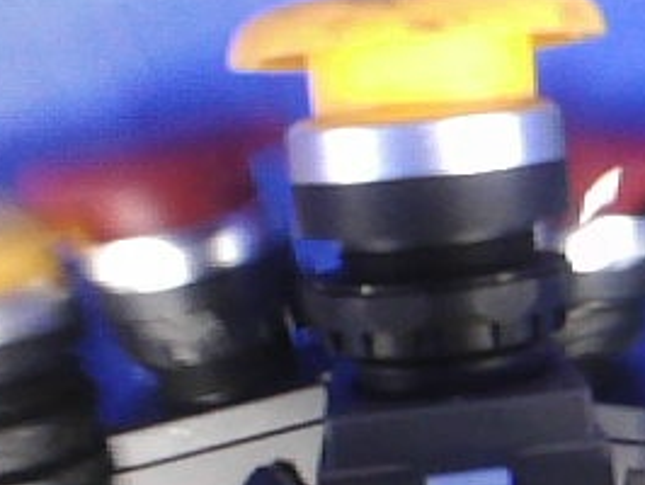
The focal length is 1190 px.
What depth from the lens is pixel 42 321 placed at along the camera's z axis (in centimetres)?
18.2

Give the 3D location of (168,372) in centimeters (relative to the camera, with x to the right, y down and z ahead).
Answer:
(-2.3, 1.9, 18.0)

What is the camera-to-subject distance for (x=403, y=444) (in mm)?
112

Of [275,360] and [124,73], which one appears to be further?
[124,73]

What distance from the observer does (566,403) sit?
0.11m

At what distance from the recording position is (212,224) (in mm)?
176

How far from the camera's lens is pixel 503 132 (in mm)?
112

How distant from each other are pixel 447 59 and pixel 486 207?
1.5 cm

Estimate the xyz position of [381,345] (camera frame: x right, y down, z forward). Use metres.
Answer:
(0.006, 0.010, 0.118)

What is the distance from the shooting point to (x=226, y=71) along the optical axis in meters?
0.20

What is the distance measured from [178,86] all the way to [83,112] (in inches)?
0.63

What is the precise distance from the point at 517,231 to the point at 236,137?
86mm

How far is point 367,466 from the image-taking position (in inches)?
4.41

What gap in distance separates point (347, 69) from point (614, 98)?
9.4 centimetres

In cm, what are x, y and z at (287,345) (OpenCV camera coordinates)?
(-0.5, 1.6, 18.4)

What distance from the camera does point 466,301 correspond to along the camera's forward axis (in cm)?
11.3

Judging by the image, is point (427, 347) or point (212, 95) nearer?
point (427, 347)

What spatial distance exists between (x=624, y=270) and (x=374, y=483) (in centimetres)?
7.7

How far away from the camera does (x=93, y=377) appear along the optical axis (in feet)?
0.63

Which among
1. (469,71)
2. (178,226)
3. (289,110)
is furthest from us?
(289,110)

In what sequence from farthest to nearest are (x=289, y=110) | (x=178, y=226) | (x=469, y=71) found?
(x=289, y=110)
(x=178, y=226)
(x=469, y=71)

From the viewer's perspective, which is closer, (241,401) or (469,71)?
(469,71)
